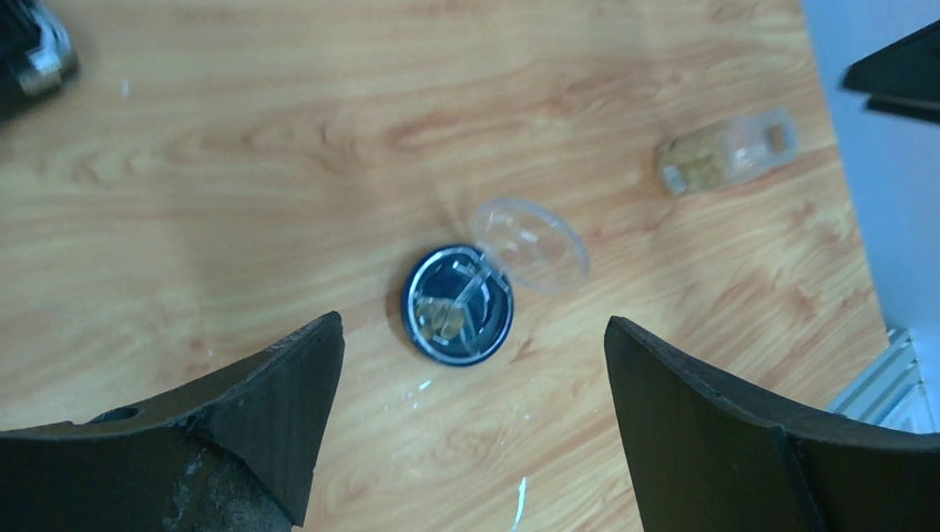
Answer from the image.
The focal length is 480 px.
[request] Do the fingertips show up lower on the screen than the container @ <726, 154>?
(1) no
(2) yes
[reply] 2
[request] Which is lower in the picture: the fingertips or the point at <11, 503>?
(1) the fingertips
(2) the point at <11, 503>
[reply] 2
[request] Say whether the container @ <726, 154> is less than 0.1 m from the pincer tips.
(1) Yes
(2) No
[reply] 2
